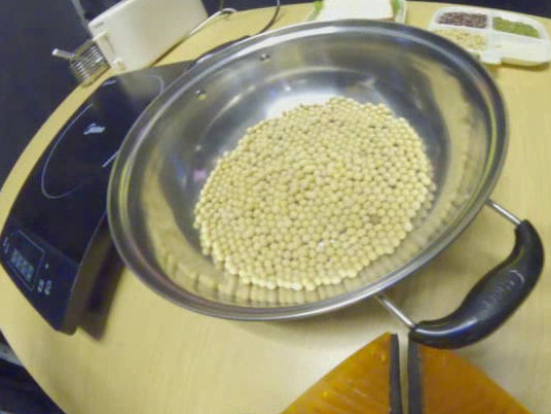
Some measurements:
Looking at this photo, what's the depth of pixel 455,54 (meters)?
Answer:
0.183 m
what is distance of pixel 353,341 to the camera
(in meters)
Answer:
0.186 m
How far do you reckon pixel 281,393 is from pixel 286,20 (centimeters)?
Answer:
60.1 cm
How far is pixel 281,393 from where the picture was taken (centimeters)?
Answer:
18.4 cm
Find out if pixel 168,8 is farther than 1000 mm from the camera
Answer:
No
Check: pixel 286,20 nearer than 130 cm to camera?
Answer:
Yes
